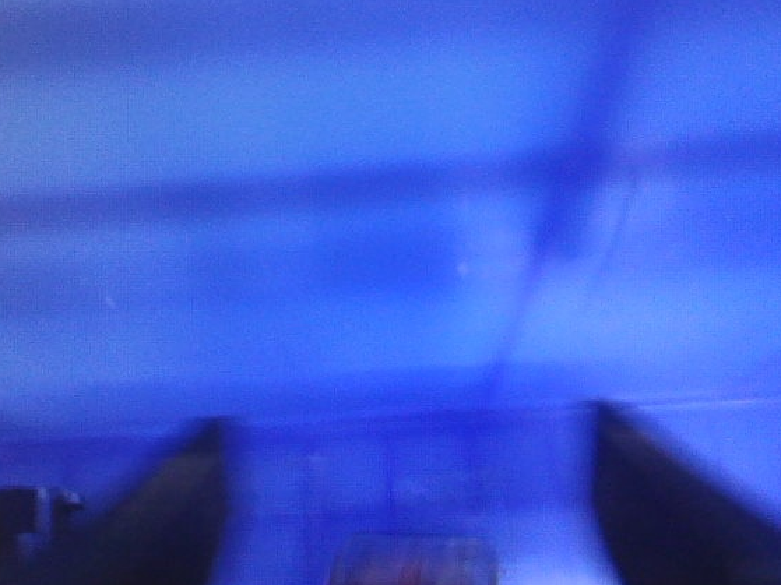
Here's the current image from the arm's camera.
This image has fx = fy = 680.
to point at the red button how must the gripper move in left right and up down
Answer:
0.1 in to the right and 2.0 in down
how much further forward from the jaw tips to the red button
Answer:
~1.0 in
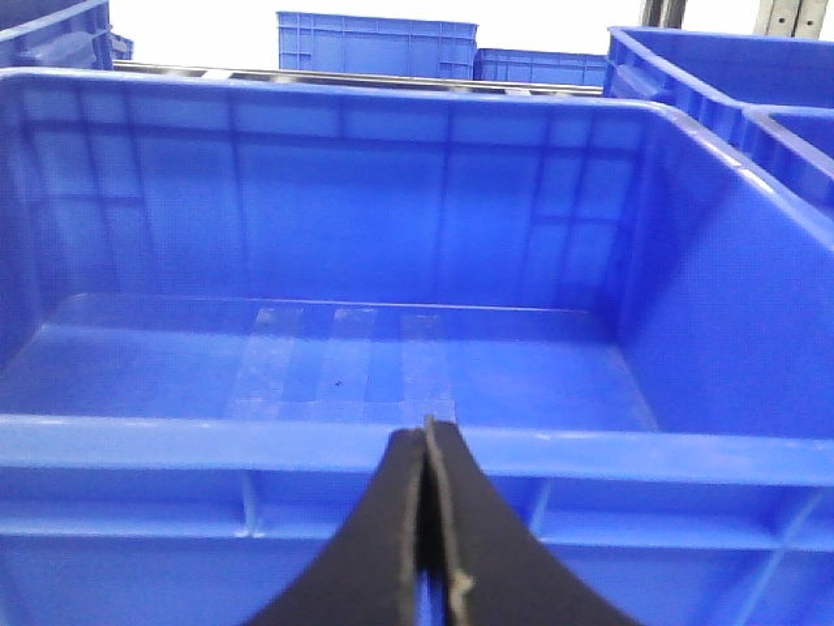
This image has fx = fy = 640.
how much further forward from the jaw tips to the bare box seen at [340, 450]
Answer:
~0.6 in
